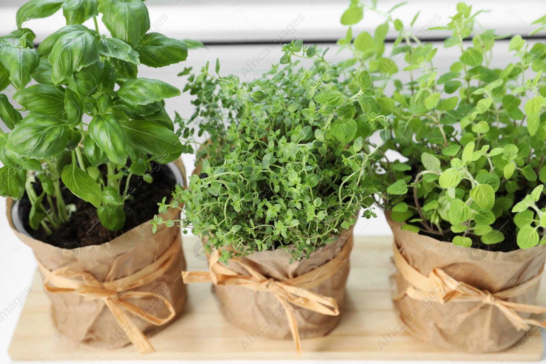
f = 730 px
| lens-to-pixel x=143, y=285 distance | 57.3 cm |
| Distance (the thyme plant at x=280, y=155, the raffia bow at x=278, y=287) | 10.9 cm |
| depth to the basil leaf at x=146, y=91 | 47.1 cm |
| estimated depth of the thyme plant at x=280, y=155 | 50.4 cm |
| camera range to the raffia bow at x=278, y=287 | 55.1 cm |
| lens-to-kraft paper wrapper at x=113, y=268 distance | 55.3 cm |
